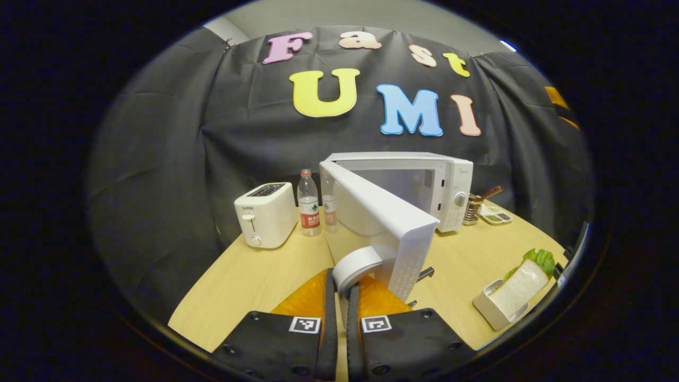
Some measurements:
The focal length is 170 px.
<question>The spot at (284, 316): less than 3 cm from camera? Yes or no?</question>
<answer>No</answer>
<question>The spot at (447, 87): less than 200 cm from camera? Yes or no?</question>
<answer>Yes</answer>
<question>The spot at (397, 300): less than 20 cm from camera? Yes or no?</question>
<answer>Yes</answer>
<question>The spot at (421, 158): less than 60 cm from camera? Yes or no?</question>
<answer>Yes</answer>
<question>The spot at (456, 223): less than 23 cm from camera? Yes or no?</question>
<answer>No</answer>
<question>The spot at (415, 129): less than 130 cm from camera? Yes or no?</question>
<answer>Yes</answer>
